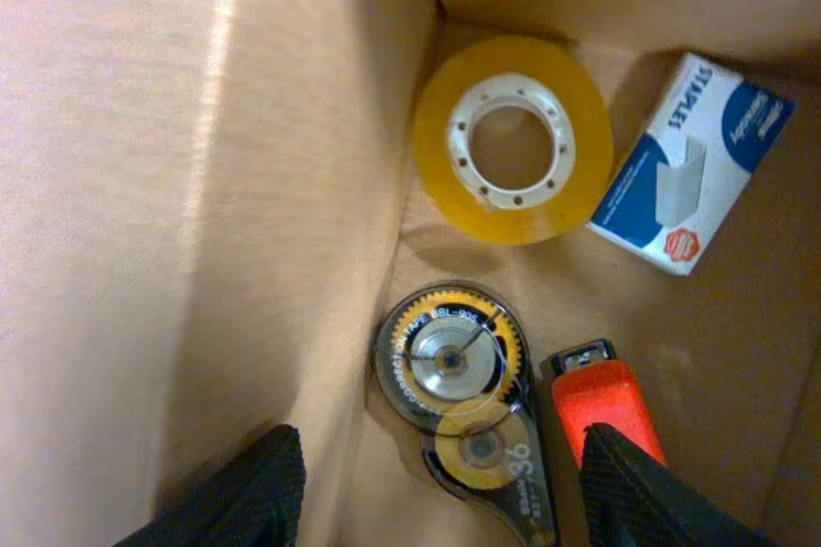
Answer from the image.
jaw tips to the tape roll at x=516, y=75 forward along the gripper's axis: 2.9 inches.
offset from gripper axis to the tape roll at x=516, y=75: Right 0.8 inches / up 2.4 inches.
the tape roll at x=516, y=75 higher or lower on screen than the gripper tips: Higher.
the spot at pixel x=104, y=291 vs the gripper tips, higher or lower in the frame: Higher.
